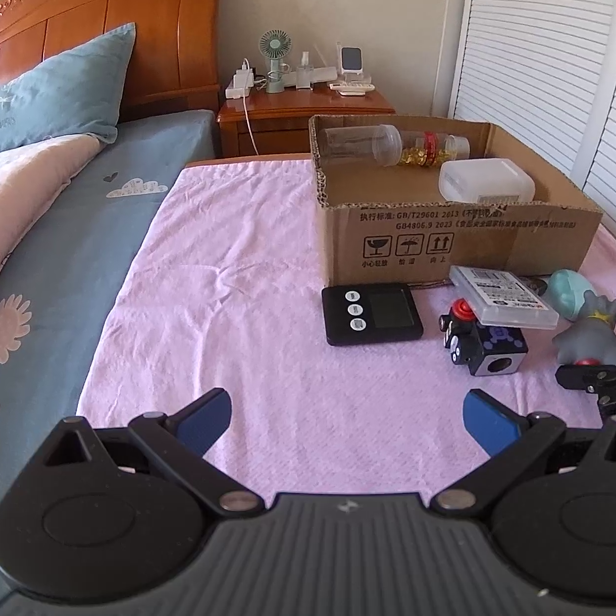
Can you see whether the nightstand at <278, 116> or the pink cloth at <218, 301> is farther from the camera? Return JSON.
Answer: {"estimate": "nightstand"}
How far is the black digital timer at <358, 313> to the white plastic container at <479, 181>, in inches? Return JSON.
Answer: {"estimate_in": 7.2}
What's the camera's distance to the black digital timer at <358, 313>, in inches? Return JSON.
Answer: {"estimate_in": 10.4}
How much jaw opening does the black digital timer at <358, 313> require, in inches? Return JSON.
Answer: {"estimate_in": 2.7}
